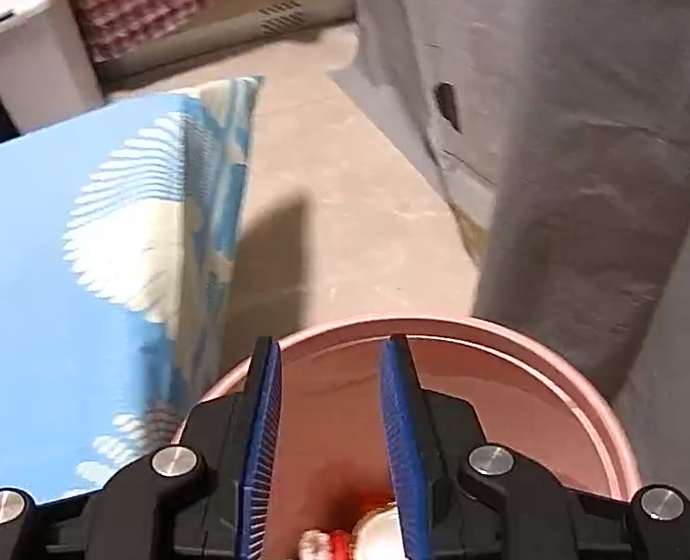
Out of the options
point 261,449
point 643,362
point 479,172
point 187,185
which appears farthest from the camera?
point 479,172

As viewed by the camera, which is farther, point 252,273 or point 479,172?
point 252,273

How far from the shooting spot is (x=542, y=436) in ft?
1.07

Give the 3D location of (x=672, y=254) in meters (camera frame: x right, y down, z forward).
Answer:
(0.188, -0.010, 0.288)

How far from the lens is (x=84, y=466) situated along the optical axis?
10.21 inches

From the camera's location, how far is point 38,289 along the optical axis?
35.7 cm

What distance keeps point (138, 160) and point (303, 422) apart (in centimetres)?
25.1

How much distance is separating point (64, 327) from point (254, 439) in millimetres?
283

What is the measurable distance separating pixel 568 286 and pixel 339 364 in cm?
15.7

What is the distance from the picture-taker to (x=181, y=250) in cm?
38.1

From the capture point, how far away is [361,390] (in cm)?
37.4

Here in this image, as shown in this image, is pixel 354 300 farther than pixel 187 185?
Yes

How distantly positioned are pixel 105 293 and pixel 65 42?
888 millimetres

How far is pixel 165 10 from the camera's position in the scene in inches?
43.01

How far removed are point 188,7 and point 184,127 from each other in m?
0.79

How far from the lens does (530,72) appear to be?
284 mm

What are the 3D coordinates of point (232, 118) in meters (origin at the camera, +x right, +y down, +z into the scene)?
(-0.120, -0.171, 0.581)

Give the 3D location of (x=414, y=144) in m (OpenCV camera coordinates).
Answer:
(0.114, -0.218, 0.897)

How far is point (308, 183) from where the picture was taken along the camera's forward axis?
2.936 ft

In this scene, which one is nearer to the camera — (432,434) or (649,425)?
(432,434)

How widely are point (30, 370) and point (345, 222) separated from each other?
1.855 feet

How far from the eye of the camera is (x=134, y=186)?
0.41 meters

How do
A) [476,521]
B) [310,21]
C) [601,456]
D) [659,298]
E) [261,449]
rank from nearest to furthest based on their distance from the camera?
[476,521] < [261,449] < [601,456] < [659,298] < [310,21]
